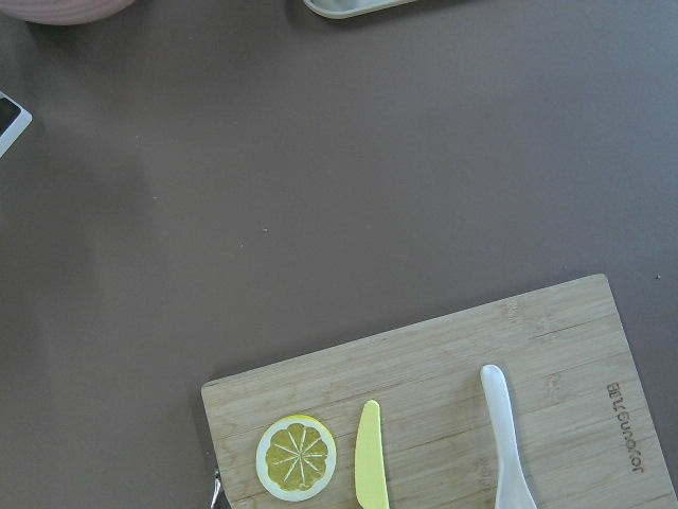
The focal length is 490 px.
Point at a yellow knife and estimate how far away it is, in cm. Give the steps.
Location: (371, 477)
Opposite edges: (355, 456), (382, 454)
Size in the image = √((382 − 355)² + (456 − 454)²) = 27 px
Actual size ≈ 1.9 cm
Depth = focal length × actual size / size in the image = 490 × 1.9 / 27 = 34.5 cm
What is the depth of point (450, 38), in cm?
43.4
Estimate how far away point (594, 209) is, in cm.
42.3
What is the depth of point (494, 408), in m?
0.363
